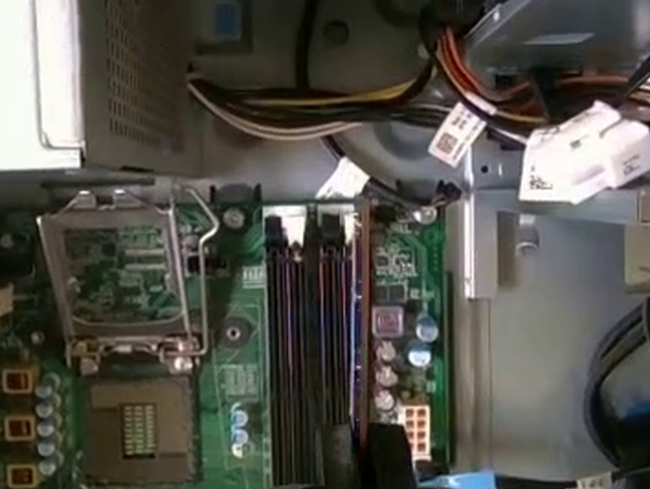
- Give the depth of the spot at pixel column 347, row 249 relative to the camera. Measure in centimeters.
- Around 26.9 cm.
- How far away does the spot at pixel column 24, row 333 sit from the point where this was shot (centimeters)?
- Around 27.5 cm.
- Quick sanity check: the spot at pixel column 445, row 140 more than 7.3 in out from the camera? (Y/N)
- Y.
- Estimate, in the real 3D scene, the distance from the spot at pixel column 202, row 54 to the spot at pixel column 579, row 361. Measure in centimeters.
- Around 19.4 cm.
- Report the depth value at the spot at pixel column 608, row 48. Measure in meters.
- Around 0.232 m.
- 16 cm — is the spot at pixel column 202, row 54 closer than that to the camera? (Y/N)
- N.
